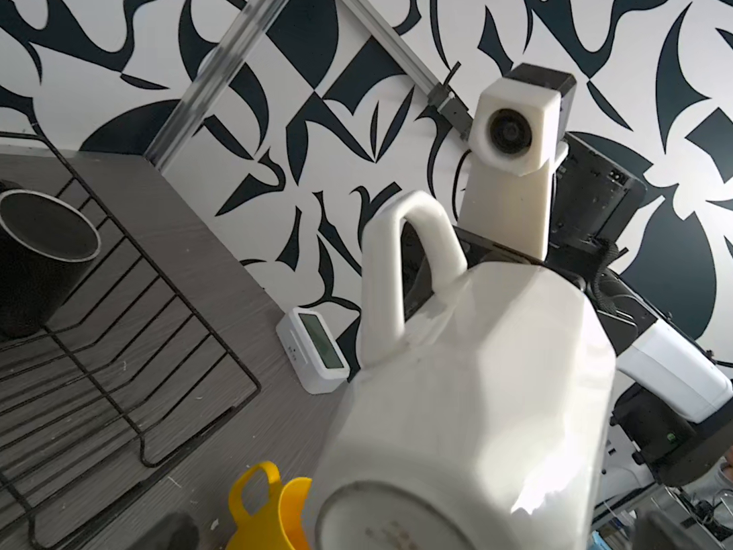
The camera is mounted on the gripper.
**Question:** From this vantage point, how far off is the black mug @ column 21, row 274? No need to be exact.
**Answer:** about 16 inches

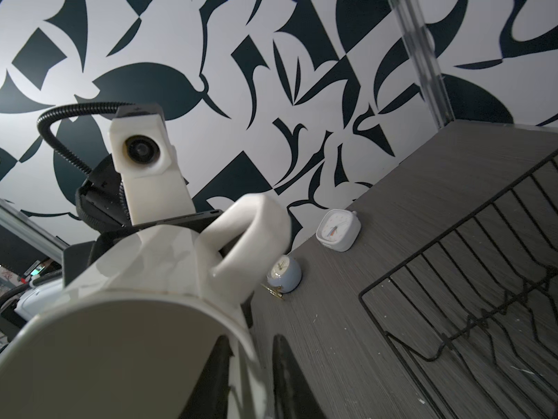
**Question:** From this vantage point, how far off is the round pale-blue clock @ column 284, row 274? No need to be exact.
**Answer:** about 23 inches

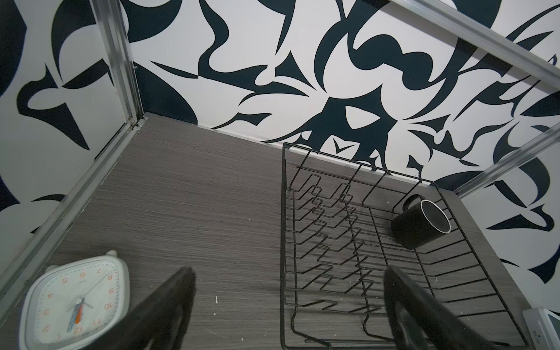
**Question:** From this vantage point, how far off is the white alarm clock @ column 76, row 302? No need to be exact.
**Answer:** about 10 inches

